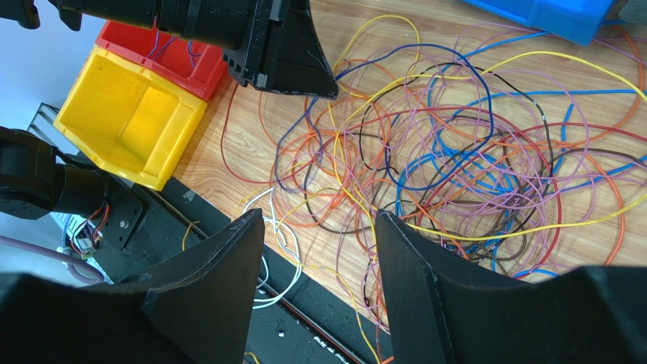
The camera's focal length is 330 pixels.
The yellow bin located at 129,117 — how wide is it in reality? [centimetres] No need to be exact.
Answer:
about 12 centimetres
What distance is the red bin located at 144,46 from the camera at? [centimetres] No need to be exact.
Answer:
about 46 centimetres
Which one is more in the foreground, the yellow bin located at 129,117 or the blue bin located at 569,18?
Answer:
the blue bin
